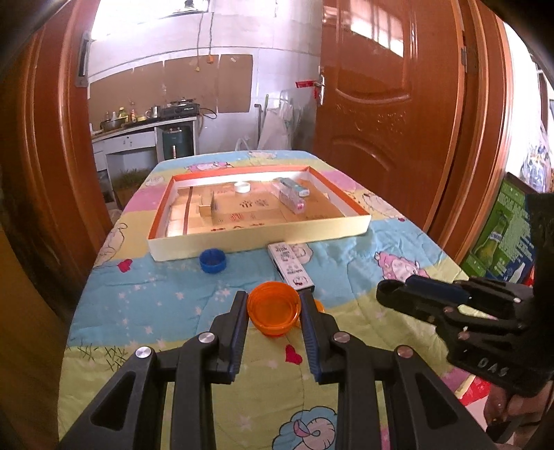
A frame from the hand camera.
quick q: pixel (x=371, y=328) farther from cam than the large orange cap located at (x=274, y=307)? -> Yes
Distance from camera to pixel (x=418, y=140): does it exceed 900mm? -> No
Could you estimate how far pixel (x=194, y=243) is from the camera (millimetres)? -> 229
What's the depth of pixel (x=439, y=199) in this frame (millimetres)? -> 509
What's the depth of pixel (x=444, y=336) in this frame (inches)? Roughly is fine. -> 3
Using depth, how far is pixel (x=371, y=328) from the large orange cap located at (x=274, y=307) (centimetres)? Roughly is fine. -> 12
